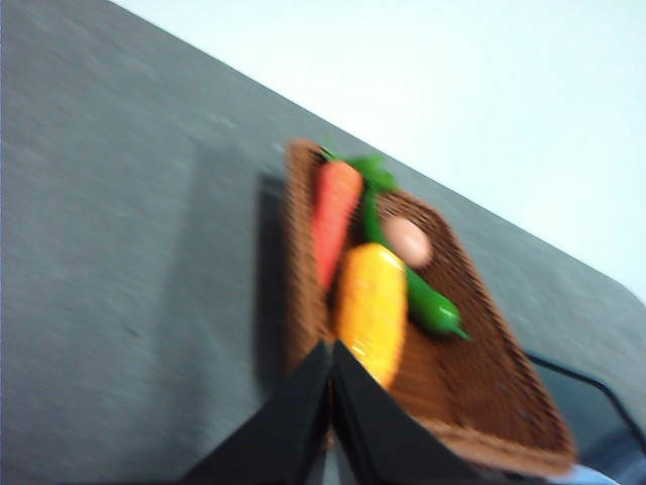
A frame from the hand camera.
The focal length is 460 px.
The red-orange carrot or the corn: which is farther from the fingertips of the gripper?
The red-orange carrot

Given a maximum fingertip travel of 0.1 meters, is the brown wicker basket at 476,393 out of reach of the gripper? (Y/N)
Y

is the small tan egg down or up from the brown wicker basket at 476,393 in the frame
Up

which way to slide the small tan egg so it lines up with the gripper, left or right in the photo?
Left

